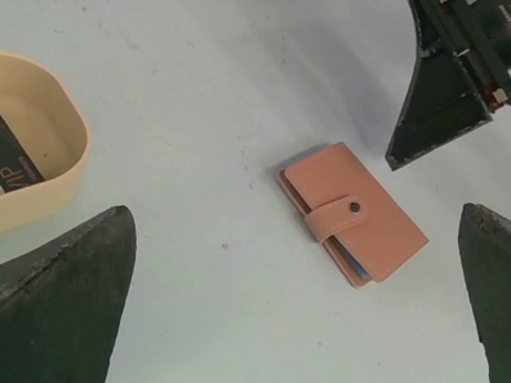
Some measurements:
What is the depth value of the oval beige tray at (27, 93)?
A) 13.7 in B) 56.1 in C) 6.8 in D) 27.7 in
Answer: A
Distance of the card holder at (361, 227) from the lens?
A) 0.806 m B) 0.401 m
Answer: B
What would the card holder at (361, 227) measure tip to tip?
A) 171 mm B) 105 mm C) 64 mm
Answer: B
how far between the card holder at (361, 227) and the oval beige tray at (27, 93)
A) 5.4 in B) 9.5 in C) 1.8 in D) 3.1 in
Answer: B
